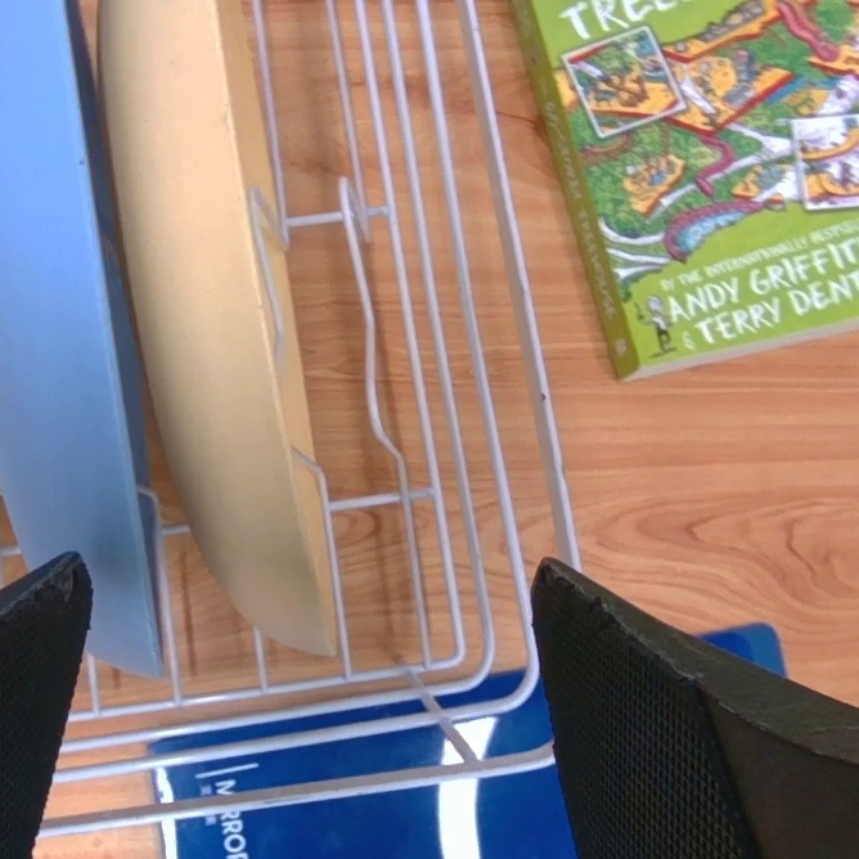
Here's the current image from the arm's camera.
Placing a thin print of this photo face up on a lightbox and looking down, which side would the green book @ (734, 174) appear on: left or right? Right.
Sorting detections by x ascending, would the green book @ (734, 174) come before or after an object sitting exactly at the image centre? After.
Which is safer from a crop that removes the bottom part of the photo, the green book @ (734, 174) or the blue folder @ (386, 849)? The green book.
